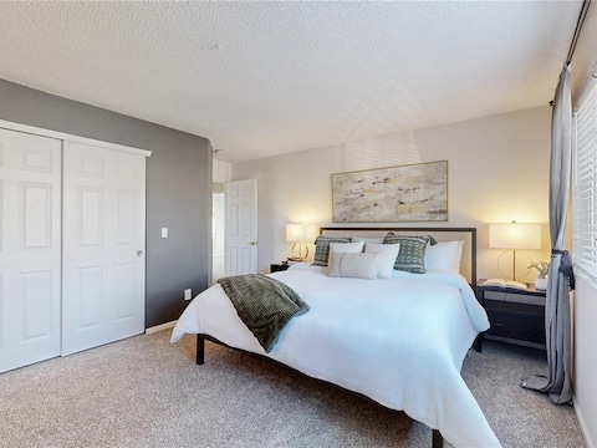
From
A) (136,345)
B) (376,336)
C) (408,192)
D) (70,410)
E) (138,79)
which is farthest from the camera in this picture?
(408,192)

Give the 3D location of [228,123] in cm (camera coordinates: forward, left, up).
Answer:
(349, 82, 116)

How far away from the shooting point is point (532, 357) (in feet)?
8.76

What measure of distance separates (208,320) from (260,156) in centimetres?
325

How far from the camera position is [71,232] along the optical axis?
112 inches

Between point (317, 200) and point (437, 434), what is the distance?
342 cm

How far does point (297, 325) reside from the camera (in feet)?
6.33

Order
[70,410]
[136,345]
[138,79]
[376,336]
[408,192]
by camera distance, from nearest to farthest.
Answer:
[376,336], [70,410], [138,79], [136,345], [408,192]

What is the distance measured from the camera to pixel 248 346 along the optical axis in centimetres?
219

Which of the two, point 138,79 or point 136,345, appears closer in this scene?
point 138,79

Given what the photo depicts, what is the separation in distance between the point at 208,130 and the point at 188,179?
67 centimetres

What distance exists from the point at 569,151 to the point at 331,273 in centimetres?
205

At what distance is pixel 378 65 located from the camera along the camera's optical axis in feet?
7.30

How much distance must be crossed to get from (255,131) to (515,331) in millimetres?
3439

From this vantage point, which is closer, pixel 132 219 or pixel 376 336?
pixel 376 336

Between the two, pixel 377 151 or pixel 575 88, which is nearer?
pixel 575 88

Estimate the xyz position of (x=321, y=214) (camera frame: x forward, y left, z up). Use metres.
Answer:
(4.53, -0.35, 0.14)

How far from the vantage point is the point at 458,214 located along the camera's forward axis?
11.4ft

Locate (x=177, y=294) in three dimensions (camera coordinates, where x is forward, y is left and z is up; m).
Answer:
(3.71, 1.50, -0.87)

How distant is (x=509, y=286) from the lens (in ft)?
9.11

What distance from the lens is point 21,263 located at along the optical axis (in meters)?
2.56

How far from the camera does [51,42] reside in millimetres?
1972

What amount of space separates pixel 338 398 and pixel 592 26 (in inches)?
106
